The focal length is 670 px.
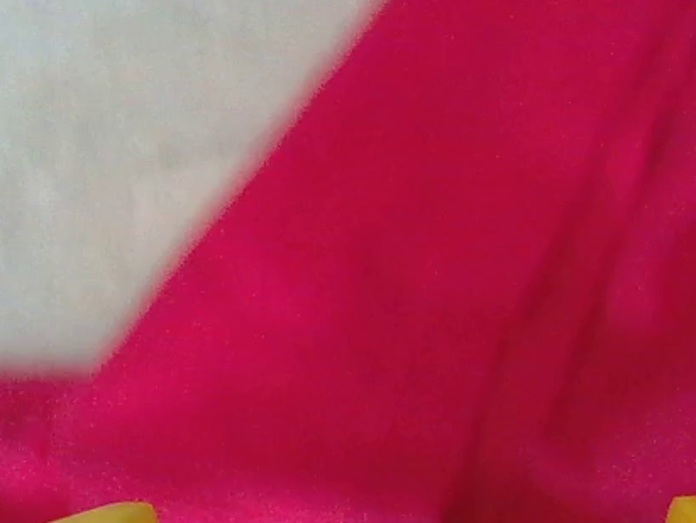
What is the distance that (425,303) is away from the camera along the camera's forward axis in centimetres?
15.3

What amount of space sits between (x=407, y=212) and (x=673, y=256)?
5.8 cm

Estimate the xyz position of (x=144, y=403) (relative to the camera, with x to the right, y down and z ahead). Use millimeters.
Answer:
(-54, 38, 181)

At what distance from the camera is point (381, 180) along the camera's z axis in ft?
0.50

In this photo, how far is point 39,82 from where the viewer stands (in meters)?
0.18

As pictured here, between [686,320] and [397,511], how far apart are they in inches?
3.09

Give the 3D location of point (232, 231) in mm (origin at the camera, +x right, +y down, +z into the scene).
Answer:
(-28, -7, 169)

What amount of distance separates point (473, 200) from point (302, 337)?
54 millimetres

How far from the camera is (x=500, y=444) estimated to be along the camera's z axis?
149 mm

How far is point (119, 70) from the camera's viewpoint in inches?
6.91

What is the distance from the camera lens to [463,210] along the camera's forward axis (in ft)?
0.48

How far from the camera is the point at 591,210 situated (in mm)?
139

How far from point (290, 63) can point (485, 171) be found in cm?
5.3

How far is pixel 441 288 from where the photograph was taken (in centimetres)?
15.1

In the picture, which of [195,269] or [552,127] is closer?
[552,127]

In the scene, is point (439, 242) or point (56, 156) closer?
point (439, 242)

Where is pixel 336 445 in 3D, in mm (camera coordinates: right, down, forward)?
(-3, 45, 162)

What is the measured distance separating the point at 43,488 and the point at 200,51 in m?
0.13

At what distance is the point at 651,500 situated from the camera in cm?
14.0

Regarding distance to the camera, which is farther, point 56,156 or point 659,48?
point 56,156
